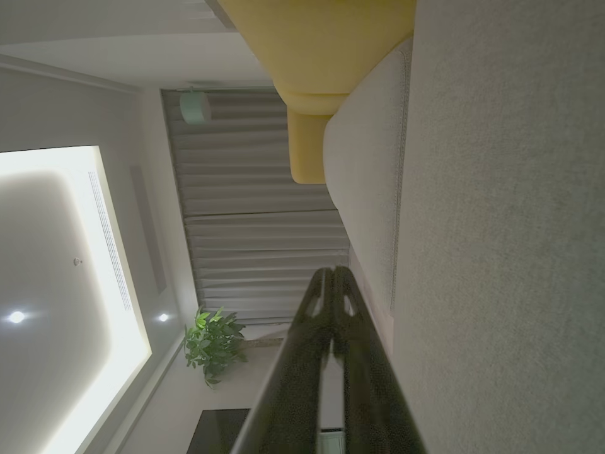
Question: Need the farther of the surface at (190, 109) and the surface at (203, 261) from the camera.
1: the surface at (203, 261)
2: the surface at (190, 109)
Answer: 1

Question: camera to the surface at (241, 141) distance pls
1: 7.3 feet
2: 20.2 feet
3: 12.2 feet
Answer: 3

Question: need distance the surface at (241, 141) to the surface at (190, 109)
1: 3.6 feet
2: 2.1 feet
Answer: 2

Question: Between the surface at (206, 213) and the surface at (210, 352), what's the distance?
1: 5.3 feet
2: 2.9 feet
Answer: 1

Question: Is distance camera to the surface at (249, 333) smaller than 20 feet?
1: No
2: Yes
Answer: 2

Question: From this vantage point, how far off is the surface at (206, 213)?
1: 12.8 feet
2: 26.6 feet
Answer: 1

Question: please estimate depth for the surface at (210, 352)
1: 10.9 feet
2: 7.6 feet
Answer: 1

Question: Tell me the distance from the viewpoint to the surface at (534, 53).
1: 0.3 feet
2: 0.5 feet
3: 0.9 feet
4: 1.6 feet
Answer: 2

